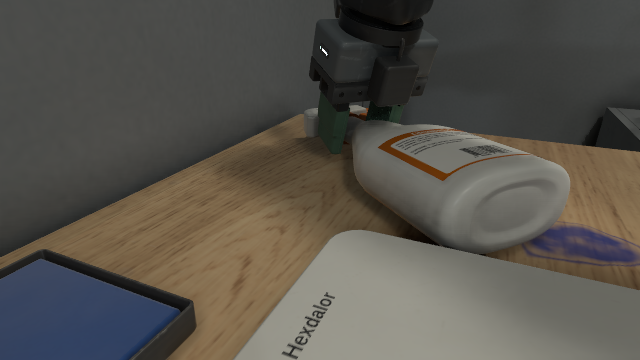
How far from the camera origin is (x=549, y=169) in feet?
0.780

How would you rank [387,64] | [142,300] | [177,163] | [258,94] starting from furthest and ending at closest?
1. [258,94]
2. [177,163]
3. [387,64]
4. [142,300]

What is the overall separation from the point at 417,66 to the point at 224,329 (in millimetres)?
240

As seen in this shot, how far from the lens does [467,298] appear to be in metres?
0.182

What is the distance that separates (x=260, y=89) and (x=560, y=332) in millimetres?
421

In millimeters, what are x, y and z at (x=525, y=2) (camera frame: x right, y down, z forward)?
(544, -470, 1044)

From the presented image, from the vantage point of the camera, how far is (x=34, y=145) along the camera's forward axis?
26.3 cm

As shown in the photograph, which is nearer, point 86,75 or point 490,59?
point 86,75

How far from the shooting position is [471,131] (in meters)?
1.218

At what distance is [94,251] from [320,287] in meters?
0.154

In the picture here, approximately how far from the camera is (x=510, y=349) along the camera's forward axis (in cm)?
15.4

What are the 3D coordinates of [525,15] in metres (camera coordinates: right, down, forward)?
(0.550, -0.440, 1.055)

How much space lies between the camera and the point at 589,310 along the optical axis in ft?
0.573

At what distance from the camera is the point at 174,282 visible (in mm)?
220

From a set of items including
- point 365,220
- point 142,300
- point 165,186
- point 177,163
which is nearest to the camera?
point 142,300

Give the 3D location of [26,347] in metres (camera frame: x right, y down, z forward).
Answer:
(-0.119, 0.068, 0.159)

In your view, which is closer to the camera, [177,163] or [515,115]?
[177,163]

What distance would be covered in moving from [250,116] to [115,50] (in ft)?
0.655

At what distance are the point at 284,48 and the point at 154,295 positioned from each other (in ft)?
1.384

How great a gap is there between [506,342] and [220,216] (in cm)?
20.3

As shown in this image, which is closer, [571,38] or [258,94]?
[258,94]

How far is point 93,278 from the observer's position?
0.201 meters

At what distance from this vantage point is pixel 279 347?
0.155 meters
